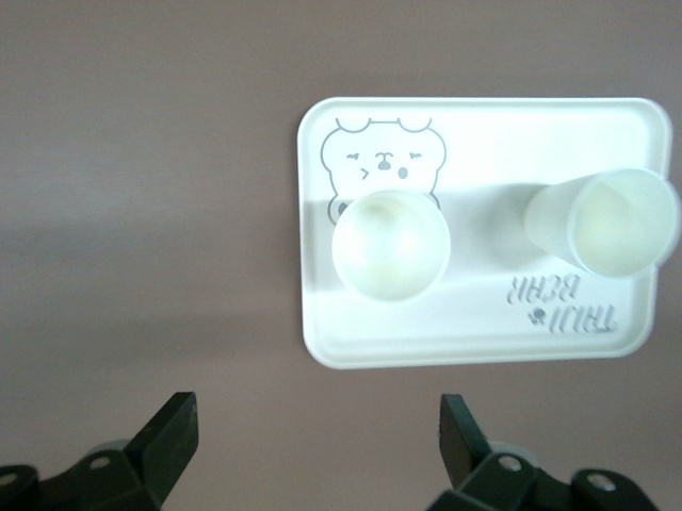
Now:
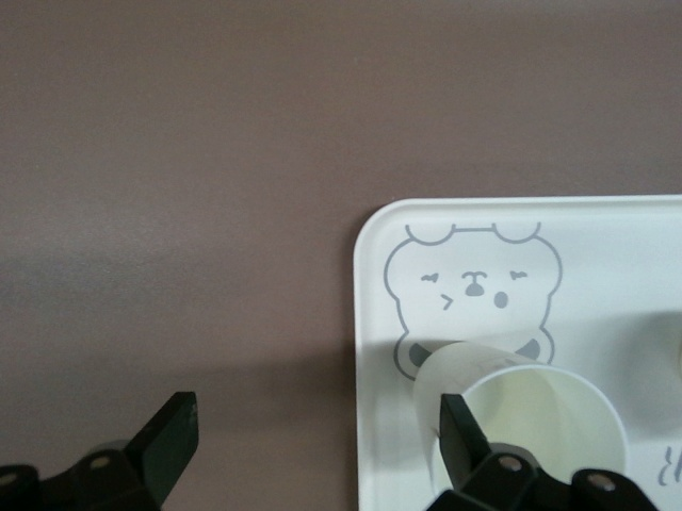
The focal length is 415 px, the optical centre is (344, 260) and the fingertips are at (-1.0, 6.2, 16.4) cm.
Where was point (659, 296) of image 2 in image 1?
[514, 172]
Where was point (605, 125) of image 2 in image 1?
[482, 45]
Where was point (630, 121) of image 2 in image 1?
[499, 43]
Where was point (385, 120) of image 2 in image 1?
[320, 39]
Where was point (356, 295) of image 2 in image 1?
[299, 166]
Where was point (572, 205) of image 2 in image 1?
[454, 105]
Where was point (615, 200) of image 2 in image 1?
[483, 101]
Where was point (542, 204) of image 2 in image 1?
[434, 103]
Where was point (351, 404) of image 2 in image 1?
[296, 243]
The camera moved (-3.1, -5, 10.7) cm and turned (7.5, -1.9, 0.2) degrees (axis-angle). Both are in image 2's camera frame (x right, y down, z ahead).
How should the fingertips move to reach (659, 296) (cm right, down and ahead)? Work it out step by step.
In image 1: (514, 172)
Lens distortion: small
Corrected for the turn = (514, 172) rotated by (-7.5, 1.9, -0.2) degrees = (527, 226)
Shift in x = 527 - 659 = -132 px
Pixels from centre = 527 - 344 = 183 px
Depth = (focal length * move right - pixels from centre * move ahead) / shift = (415 * (-3.1) - 183 * 10.7) / (-132) = (-1286.5 - 1958.1) / (-132) = -3244.6 / (-132) = 24.6 cm
Right of the camera ~ 18.9 cm
Down from the camera ~ 2.2 cm
Offset = (right, down, depth) - fingertips = (18.9, 2.2, 24.6) - (-1.0, 6.2, 16.4) = (19.9, -4.0, 8.2) cm
Would closing now pinch that exact spot? no
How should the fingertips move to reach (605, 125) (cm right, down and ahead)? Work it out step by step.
In image 1: (482, 45)
Lens distortion: small
Corrected for the turn = (482, 45) rotated by (-7.5, 1.9, -0.2) degrees = (489, 107)
Shift in x = 489 - 605 = -116 px
Pixels from centre = 489 - 344 = 145 px
Depth = (focal length * move right - pixels from centre * move ahead) / shift = (415 * (-3.1) - 145 * 10.7) / (-116) = (-1286.5 - 1551.5) / (-116) = -2838 / (-116) = 24.5 cm
Right of the camera ~ 15.6 cm
Down from the camera ~ -8.1 cm
Offset = (right, down, depth) - fingertips = (15.6, -8.1, 24.5) - (-1.0, 6.2, 16.4) = (16.6, -14.3, 8.1) cm
Would closing now pinch that exact spot? no
